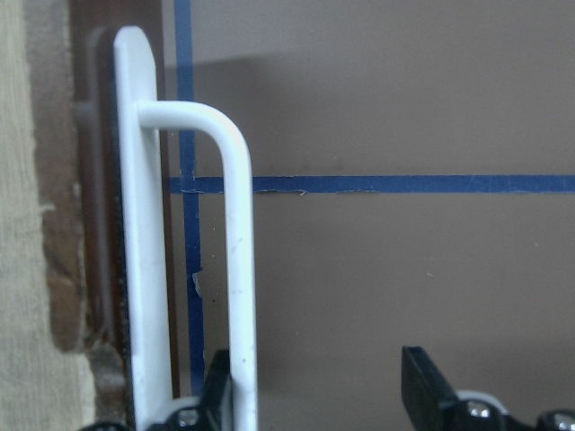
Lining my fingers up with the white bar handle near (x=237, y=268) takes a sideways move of 1.2 in to the left.
